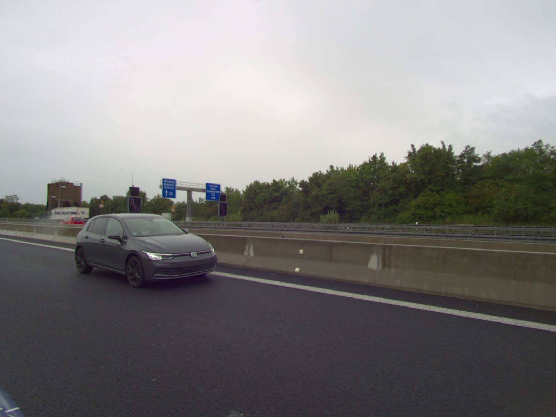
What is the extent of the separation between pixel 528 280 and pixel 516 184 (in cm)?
4617

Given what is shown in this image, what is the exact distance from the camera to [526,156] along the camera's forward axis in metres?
45.4

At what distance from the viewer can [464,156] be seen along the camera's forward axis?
161 ft

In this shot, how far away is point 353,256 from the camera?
7.28m

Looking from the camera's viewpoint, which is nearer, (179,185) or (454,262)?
(454,262)

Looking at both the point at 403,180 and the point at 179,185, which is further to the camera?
the point at 179,185

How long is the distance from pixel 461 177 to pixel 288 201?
37.0 m

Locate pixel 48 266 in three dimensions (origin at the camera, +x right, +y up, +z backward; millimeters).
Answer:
(-6806, -1657, -9938)

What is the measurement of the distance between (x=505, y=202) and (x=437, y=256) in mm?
41936

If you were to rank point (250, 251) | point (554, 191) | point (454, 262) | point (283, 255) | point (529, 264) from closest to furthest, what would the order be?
1. point (529, 264)
2. point (454, 262)
3. point (283, 255)
4. point (250, 251)
5. point (554, 191)

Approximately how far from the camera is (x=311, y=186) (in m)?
68.1

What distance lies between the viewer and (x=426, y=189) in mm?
49724

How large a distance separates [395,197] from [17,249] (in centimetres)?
4905

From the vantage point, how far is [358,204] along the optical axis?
57.5 meters

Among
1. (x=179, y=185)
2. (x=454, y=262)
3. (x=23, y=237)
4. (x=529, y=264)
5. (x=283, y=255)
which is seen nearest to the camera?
(x=529, y=264)

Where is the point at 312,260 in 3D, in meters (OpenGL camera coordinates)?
(0.76, -1.14, -7.84)

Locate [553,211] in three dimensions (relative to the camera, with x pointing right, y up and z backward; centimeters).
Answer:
(2977, -36, -3928)

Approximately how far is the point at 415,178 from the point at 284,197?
111 ft

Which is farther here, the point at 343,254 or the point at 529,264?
the point at 343,254

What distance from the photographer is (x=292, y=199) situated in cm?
7446

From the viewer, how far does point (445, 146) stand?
5244 cm

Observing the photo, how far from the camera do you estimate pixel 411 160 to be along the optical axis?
56.1m

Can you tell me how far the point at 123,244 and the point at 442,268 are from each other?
20.7 feet
